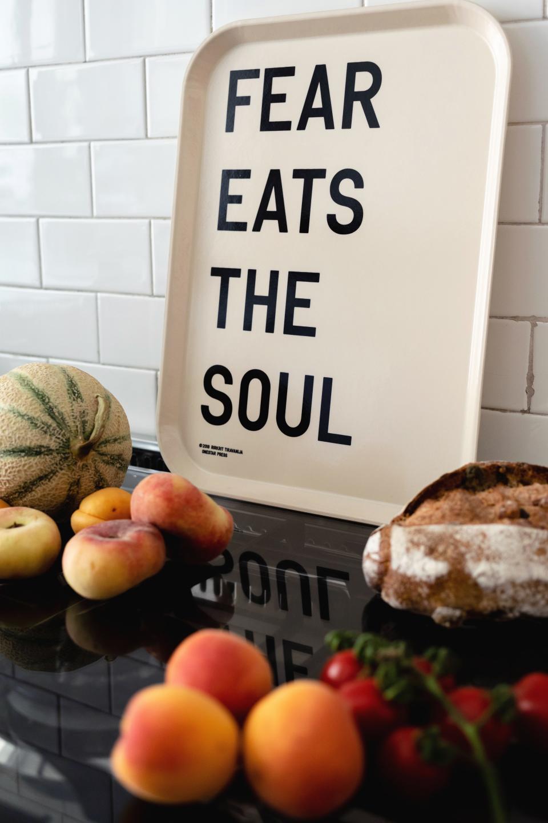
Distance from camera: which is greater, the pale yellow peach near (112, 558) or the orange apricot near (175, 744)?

The pale yellow peach, by depth.

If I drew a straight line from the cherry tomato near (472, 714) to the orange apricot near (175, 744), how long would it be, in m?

Around 0.12 m, point to point.

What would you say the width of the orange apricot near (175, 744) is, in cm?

About 5 cm across.

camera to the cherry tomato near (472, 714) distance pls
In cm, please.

The depth is 47 cm.

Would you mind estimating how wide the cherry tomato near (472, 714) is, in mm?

Probably around 23 mm.

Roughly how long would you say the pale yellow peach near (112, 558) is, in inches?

It measures roughly 2 in.

